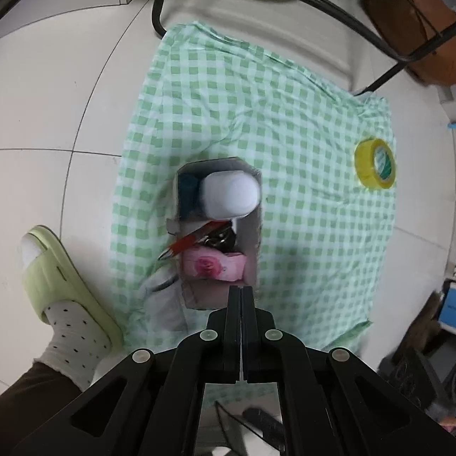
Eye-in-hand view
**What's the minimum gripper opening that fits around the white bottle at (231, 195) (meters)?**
0.062 m.

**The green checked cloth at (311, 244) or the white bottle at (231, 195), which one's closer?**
The white bottle.

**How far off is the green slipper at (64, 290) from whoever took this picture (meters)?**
0.238 m.

